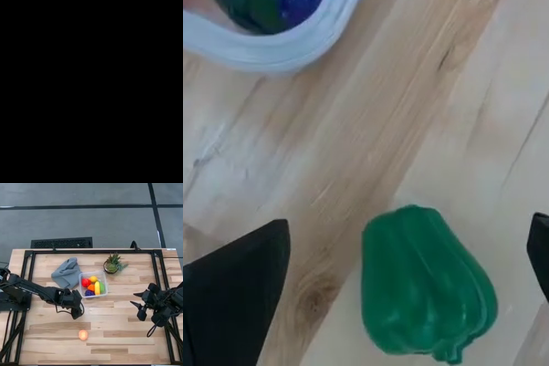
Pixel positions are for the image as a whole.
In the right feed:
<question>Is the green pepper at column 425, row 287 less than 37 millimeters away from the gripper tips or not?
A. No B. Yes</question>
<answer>B.</answer>
